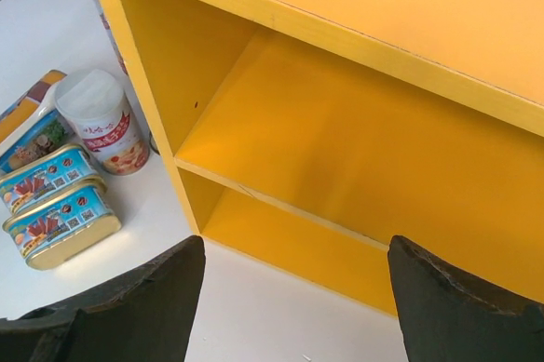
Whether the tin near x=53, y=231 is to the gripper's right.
nope

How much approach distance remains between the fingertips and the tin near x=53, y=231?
about 12.9 centimeters

